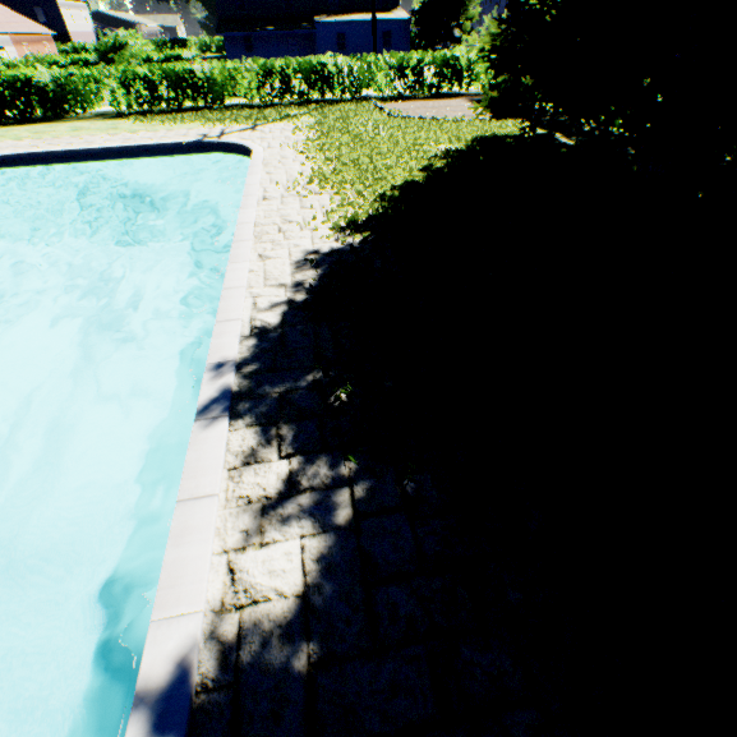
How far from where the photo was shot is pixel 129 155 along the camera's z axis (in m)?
13.6

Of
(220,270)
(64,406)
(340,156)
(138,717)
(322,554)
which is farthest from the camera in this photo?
(220,270)

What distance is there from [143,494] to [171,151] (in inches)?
487

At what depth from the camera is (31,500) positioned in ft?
20.0

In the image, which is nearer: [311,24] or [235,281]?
[235,281]

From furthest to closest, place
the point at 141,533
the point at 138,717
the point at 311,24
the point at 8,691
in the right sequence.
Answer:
the point at 311,24 → the point at 141,533 → the point at 8,691 → the point at 138,717

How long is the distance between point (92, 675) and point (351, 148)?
12368 millimetres

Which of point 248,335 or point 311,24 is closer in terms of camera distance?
point 248,335

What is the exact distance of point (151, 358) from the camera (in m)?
8.87

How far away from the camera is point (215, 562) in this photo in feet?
9.36

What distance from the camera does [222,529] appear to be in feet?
9.95

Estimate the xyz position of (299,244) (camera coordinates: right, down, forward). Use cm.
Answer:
(-116, -209, 686)

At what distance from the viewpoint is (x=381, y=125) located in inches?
577

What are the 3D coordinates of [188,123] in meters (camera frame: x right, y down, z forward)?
(-7.34, -10.01, 16.58)

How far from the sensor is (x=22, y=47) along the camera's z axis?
143 feet

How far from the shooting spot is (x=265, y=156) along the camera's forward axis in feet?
38.5

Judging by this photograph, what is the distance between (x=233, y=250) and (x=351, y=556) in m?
5.41

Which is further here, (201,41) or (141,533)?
(201,41)

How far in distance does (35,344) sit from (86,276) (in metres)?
3.92

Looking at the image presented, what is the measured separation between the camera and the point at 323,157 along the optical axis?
1138 centimetres

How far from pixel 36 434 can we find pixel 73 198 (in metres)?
10.8

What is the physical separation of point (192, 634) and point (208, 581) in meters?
0.31

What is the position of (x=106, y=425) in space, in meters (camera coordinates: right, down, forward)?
(-4.55, 0.99, 7.26)
